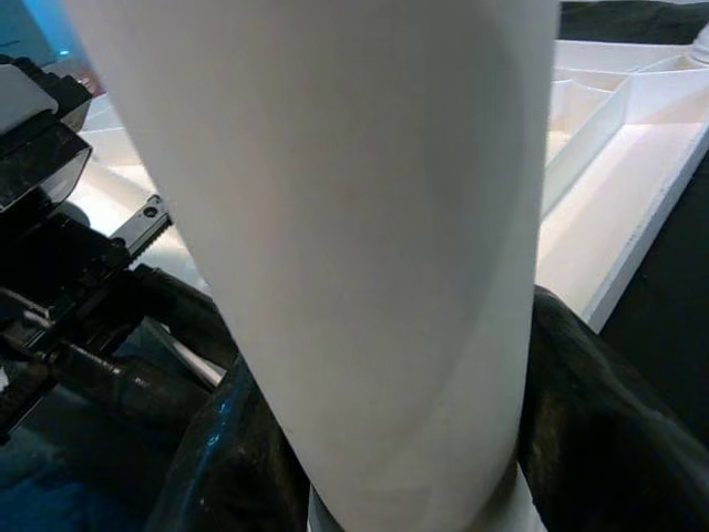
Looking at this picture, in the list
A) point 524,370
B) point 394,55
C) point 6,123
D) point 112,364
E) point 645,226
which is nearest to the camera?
point 394,55

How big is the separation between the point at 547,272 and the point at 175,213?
0.17 meters

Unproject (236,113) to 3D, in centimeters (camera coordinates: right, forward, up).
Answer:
(-1.1, 4.1, 1.3)

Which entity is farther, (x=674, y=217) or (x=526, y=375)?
(x=674, y=217)

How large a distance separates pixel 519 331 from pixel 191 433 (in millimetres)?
45

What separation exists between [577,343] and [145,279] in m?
0.14

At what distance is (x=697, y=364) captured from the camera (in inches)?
6.31

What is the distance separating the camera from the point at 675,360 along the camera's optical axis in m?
0.16

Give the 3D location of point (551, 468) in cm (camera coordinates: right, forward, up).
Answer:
(2.6, 6.0, -2.8)

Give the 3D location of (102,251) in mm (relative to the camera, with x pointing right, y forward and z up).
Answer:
(-81, 141, 3)

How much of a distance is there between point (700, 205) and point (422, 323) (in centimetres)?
22.6

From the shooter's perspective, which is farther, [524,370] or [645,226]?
[645,226]

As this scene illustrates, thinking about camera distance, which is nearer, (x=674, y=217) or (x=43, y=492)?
(x=43, y=492)

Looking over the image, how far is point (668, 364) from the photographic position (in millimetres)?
161

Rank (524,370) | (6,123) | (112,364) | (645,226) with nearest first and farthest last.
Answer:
(524,370) < (6,123) < (112,364) < (645,226)

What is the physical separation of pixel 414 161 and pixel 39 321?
0.13 meters

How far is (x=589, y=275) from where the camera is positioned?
7.41 inches

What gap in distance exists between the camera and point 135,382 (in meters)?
0.13

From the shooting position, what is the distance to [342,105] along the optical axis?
40mm

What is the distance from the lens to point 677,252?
19.3cm

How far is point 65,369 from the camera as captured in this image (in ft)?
0.43

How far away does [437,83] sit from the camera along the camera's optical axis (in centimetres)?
4.1
